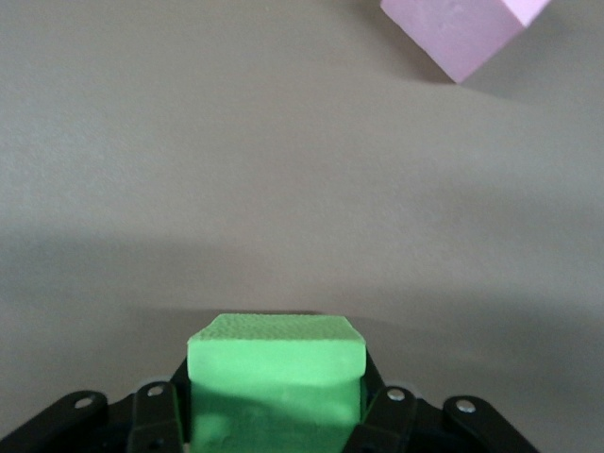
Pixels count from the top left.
### how far away is the green block from the camera in this shot
(in mm)
119 millimetres

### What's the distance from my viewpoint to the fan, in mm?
Fan not visible

### How far into the scene is the point at [116, 144], counting from the camera, in mm?
192 millimetres

